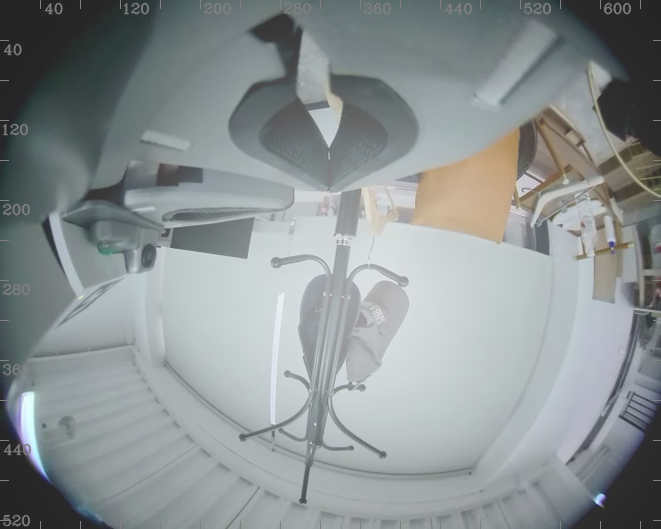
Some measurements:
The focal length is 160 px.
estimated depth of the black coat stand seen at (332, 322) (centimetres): 32.7
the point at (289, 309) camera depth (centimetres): 85.7
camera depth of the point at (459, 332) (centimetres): 62.7
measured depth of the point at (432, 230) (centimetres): 69.2
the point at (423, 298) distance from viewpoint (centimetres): 68.7
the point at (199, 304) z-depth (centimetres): 108.0
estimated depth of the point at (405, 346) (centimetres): 69.2
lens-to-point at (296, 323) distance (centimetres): 84.0
